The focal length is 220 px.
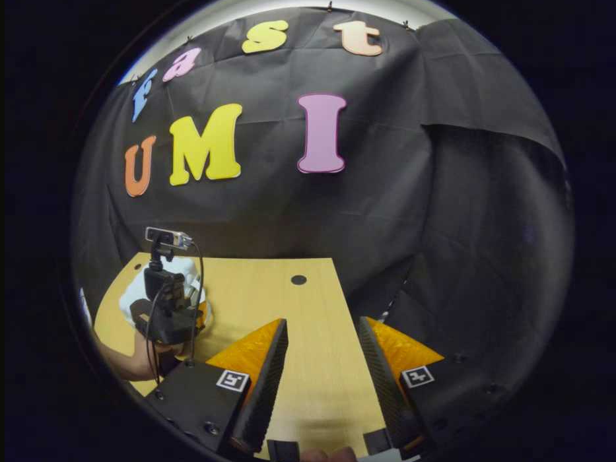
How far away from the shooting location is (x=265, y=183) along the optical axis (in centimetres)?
78.7

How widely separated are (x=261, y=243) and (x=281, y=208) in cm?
18.9

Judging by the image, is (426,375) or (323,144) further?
(323,144)

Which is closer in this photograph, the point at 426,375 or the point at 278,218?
the point at 426,375

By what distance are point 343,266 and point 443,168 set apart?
652mm

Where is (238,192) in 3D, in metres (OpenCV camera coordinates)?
(-0.265, -0.173, 0.798)

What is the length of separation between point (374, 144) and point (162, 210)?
92.2cm

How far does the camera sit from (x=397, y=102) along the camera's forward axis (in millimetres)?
678

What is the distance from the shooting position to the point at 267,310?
0.613m

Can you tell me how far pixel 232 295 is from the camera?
0.668 meters

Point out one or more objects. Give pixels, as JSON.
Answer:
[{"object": "suitcase", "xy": [184, 266]}]

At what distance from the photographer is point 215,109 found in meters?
0.659

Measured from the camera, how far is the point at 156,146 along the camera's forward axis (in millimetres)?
677

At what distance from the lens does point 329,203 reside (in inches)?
32.90

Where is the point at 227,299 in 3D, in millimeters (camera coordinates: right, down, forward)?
(-266, 249, 643)

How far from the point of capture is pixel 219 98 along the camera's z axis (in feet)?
2.116

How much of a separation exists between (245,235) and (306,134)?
0.505 m
